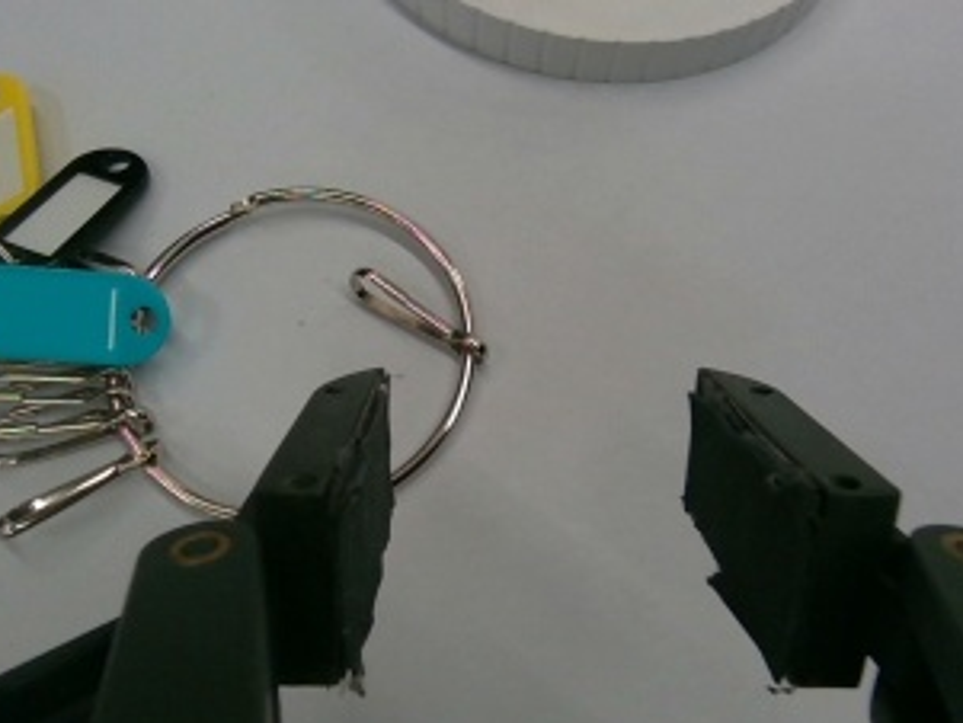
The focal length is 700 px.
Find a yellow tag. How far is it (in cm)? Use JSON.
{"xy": [1, 151], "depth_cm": 18.4}
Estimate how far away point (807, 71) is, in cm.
20.8
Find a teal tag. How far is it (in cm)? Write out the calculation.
Position in the image: (43, 315)
Edge pixels: (55, 363), (60, 270)
Size in the image = √((60 − 55)² + (363 − 270)²) = 93 px
Actual size ≈ 2.2 cm
Depth = focal length × actual size ÷ size in the image = 700 × 2.2 ÷ 93 = 16.6 cm
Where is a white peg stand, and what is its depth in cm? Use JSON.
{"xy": [599, 39], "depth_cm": 19.3}
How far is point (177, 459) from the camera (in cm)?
16.7
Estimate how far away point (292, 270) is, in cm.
18.3
